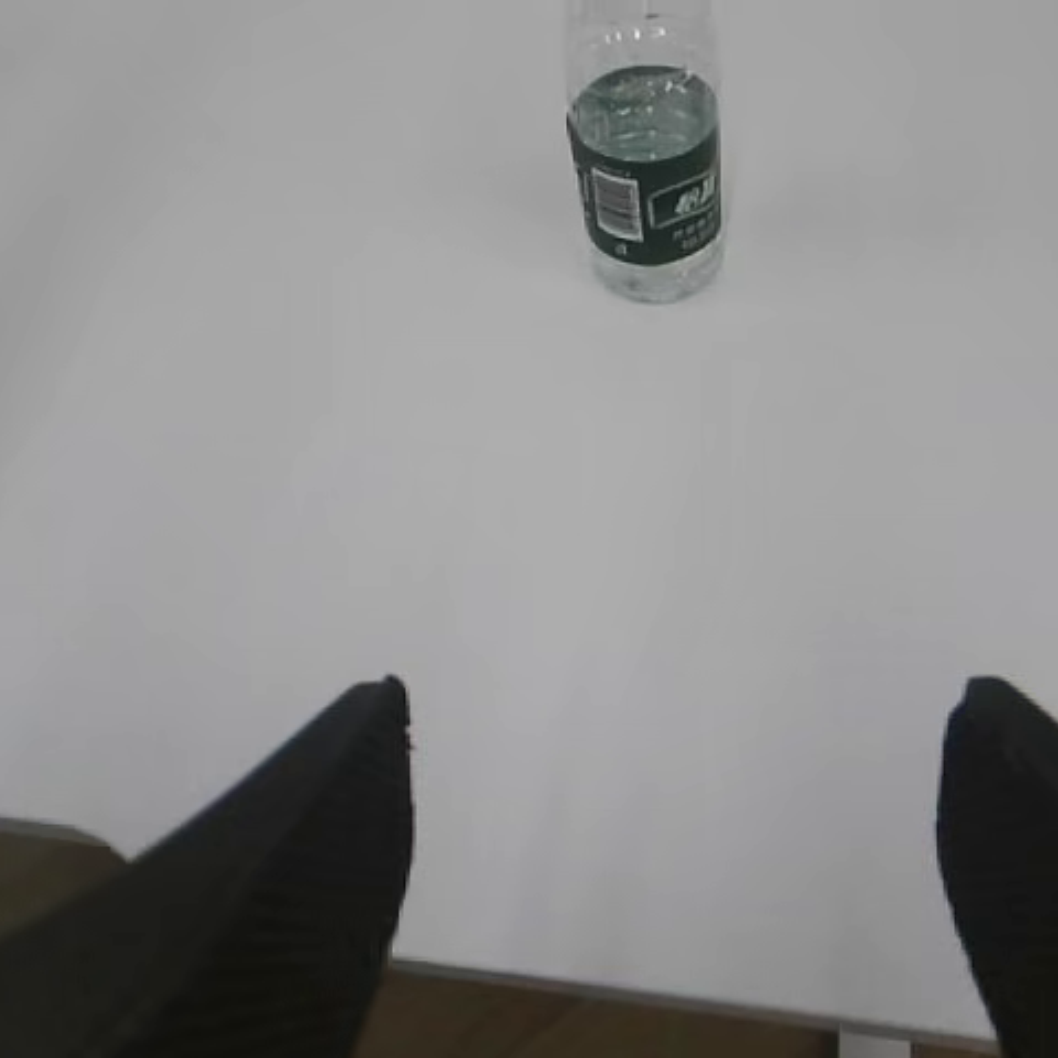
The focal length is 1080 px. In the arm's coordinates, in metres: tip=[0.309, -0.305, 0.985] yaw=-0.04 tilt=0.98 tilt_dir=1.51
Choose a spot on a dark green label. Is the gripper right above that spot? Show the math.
Dark green label: at (653, 210)
Going straight down, the gripper lands at: (636, 991)
Error right in the picture ≈ 0.006 m
Error up in the picture ≈ 0.282 m
Picture right, in the arm's axes = (cos(yaw), sin(yaw)) = (cos(-0.04), sin(-0.04)) = (0.999, -0.040)
Picture up, in the arm's axes = (-sin(yaw), cos(yaw)) = (0.040, 0.999)
Move = error right × picture right + error up × picture up = 0.006 × (0.999, -0.040) + 0.282 × (0.040, 0.999) = (0.017, 0.281) m
Goal = tip + move = (0.309, -0.305) + (0.017, 0.281) = (0.326, -0.024) m
Length of the move = √(0.017² + 0.281²) = 0.282 m
Lined up (within 0.02 m)? 0.282 ≥ 0.02, so no
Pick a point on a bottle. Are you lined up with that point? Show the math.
Bottle: at (642, 56)
Going straight down, the gripper lands at: (636, 991)
Error right in the picture ≈ 0.001 m
Error up in the picture ≈ 0.304 m
Picture right, in the arm's axes = (cos(yaw), sin(yaw)) = (cos(-0.04), sin(-0.04)) = (0.999, -0.040)
Picture up, in the arm's axes = (-sin(yaw), cos(yaw)) = (0.040, 0.999)
Move = error right × picture right + error up × picture up = 0.001 × (0.999, -0.040) + 0.304 × (0.040, 0.999) = (0.013, 0.304) m
Goal = tip + move = (0.309, -0.305) + (0.013, 0.304) = (0.322, -0.001) m
Length of the move = √(0.013² + 0.304²) = 0.304 m
Lined up (within 0.02 m)? 0.304 ≥ 0.02, so no
